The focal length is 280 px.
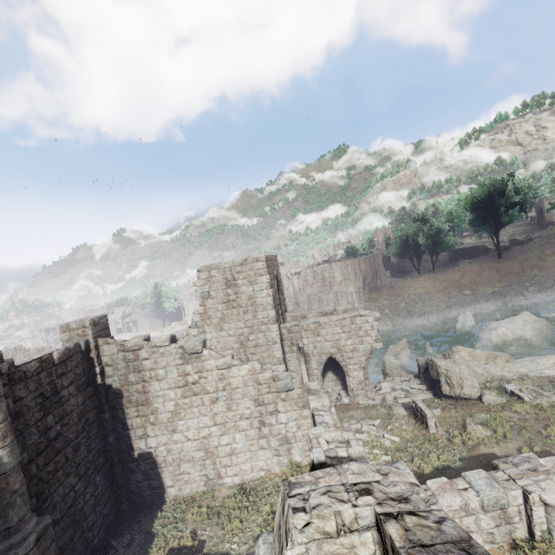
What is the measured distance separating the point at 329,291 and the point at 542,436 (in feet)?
112

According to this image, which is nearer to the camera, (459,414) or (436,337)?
(459,414)

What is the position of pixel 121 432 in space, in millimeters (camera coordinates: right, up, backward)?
(-6692, -6655, -11930)

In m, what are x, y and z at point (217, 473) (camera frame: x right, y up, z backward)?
(-2.63, -8.57, -12.11)

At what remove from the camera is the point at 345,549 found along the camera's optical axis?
2.79 m

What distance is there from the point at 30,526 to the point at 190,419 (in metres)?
5.42

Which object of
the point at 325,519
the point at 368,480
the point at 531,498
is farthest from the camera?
the point at 531,498

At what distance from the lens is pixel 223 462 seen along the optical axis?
476 inches

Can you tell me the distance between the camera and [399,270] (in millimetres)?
65562

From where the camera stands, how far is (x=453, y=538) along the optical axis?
7.38 ft

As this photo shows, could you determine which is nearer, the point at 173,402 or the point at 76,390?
the point at 76,390

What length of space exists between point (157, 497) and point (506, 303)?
40734 mm

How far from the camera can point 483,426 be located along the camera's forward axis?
11.3 m

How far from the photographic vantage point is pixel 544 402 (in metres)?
12.2

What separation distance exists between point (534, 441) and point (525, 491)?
4.47 m

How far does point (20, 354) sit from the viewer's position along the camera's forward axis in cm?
2666

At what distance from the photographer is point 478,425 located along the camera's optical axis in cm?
1146

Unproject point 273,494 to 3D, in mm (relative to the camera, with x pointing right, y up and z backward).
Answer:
(-155, -8611, -11000)

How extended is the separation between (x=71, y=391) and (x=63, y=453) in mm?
1991

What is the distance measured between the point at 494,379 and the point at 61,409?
66.0ft

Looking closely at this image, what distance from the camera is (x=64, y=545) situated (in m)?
8.98

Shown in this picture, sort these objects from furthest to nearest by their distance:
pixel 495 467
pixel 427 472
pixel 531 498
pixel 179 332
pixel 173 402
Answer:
pixel 179 332
pixel 173 402
pixel 427 472
pixel 495 467
pixel 531 498

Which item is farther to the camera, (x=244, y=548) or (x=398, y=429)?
(x=398, y=429)
